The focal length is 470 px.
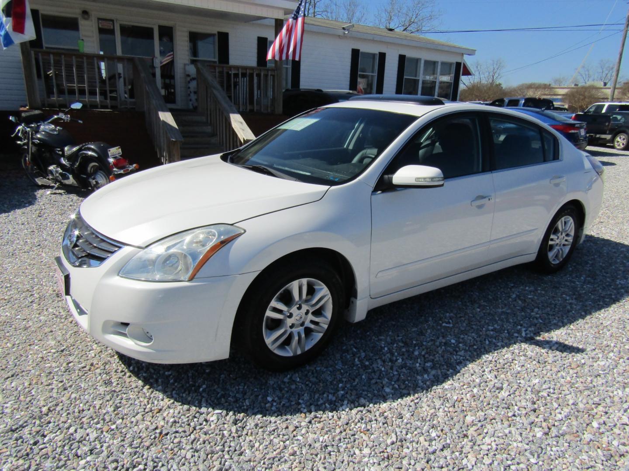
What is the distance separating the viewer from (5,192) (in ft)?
23.9

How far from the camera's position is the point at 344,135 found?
3619 millimetres

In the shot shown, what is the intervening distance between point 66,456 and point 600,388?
303cm

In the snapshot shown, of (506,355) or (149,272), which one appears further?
(506,355)

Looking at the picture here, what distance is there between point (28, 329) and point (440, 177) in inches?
120

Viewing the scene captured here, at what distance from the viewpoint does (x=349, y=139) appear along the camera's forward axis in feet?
11.6

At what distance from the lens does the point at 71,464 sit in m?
2.17

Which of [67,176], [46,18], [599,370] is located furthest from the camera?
[46,18]

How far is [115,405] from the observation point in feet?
8.43

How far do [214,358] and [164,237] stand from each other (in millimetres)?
720

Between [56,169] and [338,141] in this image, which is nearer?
[338,141]

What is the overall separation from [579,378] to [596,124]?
17244mm

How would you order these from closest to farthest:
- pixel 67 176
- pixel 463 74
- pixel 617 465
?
1. pixel 617 465
2. pixel 67 176
3. pixel 463 74

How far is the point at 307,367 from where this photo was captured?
2.96 meters

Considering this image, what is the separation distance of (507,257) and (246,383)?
252 centimetres

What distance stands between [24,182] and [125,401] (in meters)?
6.81

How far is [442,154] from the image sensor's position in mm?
3480

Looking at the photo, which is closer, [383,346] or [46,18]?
[383,346]

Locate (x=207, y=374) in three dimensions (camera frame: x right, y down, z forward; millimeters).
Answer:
(-659, 861, 2871)

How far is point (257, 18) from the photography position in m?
11.8

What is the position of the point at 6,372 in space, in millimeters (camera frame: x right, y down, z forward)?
(-1859, 829, 2809)

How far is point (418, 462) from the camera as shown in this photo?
7.43 feet

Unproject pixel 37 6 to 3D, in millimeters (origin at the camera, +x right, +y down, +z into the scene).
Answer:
(-5753, -4765, 9664)
